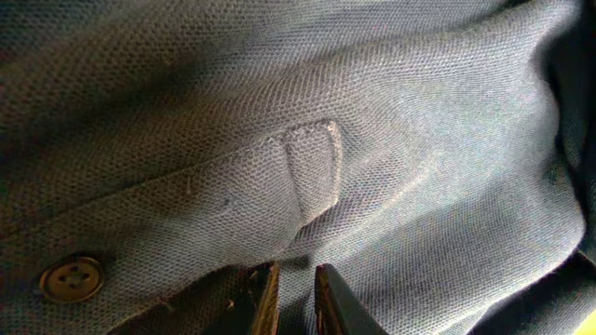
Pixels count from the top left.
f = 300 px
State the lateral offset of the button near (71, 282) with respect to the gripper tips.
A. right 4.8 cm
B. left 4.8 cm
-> B. left 4.8 cm
